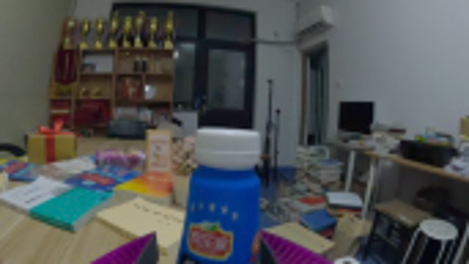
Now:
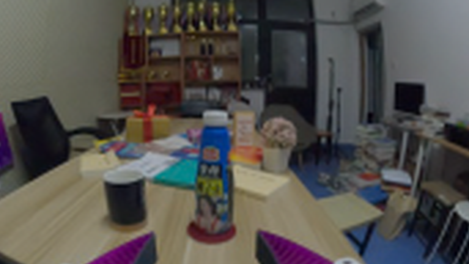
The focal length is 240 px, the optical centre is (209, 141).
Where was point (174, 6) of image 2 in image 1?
[111, 20]
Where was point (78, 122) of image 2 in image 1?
[1, 138]
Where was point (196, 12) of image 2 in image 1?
[133, 27]
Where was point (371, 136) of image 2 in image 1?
[313, 158]
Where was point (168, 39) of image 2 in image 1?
[102, 55]
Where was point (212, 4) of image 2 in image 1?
[150, 19]
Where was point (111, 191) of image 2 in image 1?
out of view
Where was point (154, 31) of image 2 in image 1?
[89, 45]
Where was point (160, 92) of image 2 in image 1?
[89, 110]
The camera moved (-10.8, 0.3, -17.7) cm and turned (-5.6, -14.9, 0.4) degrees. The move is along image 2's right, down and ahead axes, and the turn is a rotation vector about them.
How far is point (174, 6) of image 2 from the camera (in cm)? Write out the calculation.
In image 1: (111, 20)
Lens distortion: too large to triangulate
Depth ≈ 320.4 cm
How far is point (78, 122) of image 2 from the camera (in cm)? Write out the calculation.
In image 1: (1, 138)
Lens distortion: too large to triangulate
Depth ≈ 243.3 cm
